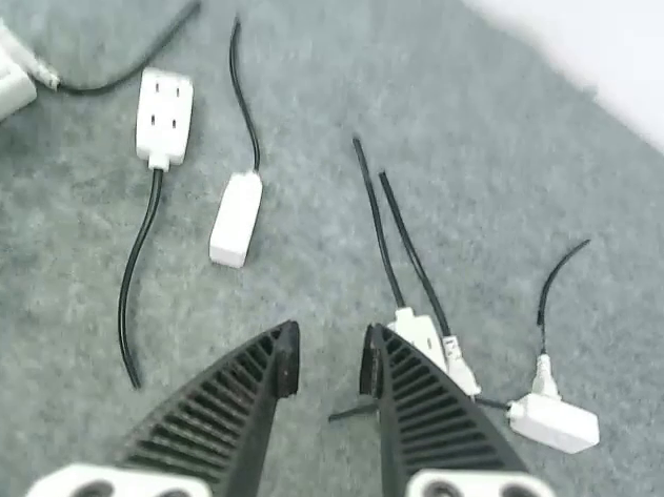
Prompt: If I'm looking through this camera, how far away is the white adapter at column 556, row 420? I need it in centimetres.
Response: Looks like 31.0 centimetres.

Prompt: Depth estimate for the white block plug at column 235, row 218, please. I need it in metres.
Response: It's 0.275 metres away.

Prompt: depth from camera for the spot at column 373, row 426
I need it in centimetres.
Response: The spot at column 373, row 426 sits about 29.5 centimetres away.

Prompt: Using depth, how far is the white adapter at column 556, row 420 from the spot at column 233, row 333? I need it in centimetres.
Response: I'd say 21.7 centimetres.

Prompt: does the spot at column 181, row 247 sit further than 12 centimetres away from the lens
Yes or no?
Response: yes

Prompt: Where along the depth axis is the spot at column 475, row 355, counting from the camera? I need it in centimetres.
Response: It's about 33.6 centimetres away.

